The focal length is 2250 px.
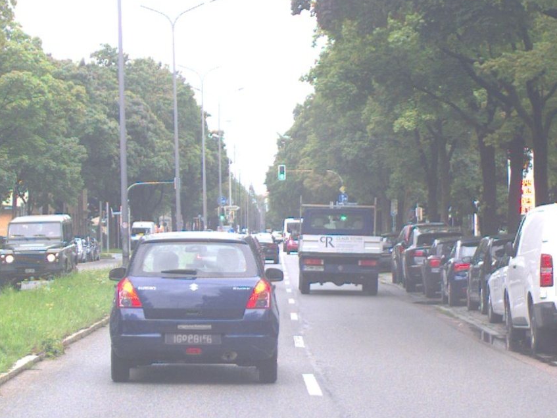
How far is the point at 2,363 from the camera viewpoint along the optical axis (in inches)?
866

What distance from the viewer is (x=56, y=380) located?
22.7m

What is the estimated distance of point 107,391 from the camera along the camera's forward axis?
21118 millimetres

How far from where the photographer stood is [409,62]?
61.5 meters

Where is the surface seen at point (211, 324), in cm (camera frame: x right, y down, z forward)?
(-64, 109, 2134)

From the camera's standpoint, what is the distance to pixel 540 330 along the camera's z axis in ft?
103

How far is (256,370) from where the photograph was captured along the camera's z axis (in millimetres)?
21929

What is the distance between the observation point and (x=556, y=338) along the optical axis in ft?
95.4

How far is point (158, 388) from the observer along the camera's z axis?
21.6 meters

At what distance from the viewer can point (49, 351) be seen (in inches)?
1009
